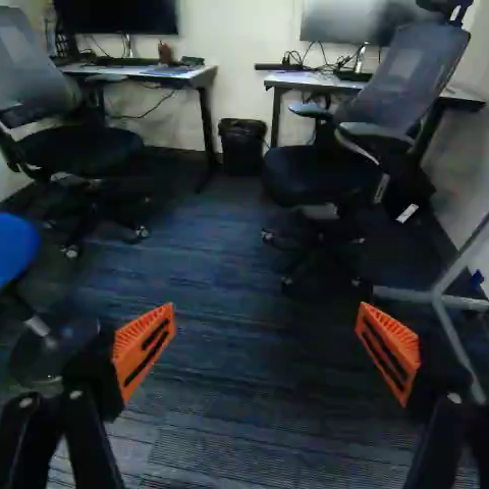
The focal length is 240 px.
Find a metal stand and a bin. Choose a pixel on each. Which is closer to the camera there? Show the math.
Metal stand: pixel (471, 245), depth ≈ 90.2 cm
Bin: pixel (242, 146), depth ≈ 192.6 cm
Comparison: 90.2 < 192.6
Closer to the camera: metal stand
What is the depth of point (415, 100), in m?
0.815
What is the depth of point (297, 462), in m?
0.758
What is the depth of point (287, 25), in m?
1.584
